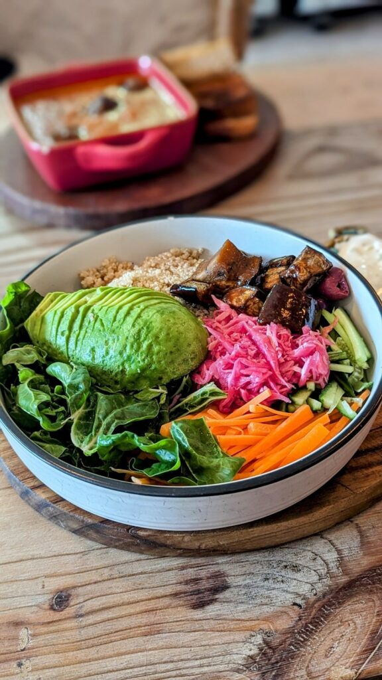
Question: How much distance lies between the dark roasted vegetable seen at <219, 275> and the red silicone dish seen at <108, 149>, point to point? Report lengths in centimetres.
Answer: About 20.6 cm

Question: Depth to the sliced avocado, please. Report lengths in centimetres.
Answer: About 54.1 cm

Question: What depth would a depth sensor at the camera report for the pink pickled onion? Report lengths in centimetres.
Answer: About 53.8 cm

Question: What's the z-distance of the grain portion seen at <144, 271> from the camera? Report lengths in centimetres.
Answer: About 61.2 cm

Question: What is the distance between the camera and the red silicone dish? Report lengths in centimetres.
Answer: About 74.4 cm

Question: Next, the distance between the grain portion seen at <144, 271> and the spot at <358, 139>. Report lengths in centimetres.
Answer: About 32.9 cm

